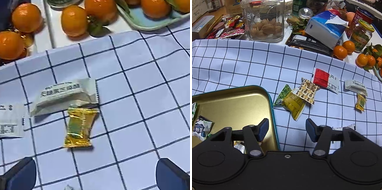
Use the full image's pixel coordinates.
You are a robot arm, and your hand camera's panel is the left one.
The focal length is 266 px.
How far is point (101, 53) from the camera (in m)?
0.327
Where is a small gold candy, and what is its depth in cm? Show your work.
Pixel: (80, 127)
Endpoints: (66, 125), (92, 128)
Size in pixels = sqrt((92 - 66)**2 + (128 - 125)**2) = 26 px
True size ~ 2.7 cm
Depth = focal length * true size / size in pixels = 266 * 2.7 / 26 = 27.6 cm
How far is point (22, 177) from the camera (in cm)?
11.1
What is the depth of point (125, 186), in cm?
24.4
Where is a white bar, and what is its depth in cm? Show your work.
Pixel: (64, 97)
Endpoints: (32, 103), (96, 89)
Size in pixels = sqrt((96 - 32)**2 + (103 - 89)**2) = 66 px
True size ~ 7.4 cm
Depth = focal length * true size / size in pixels = 266 * 7.4 / 66 = 29.8 cm
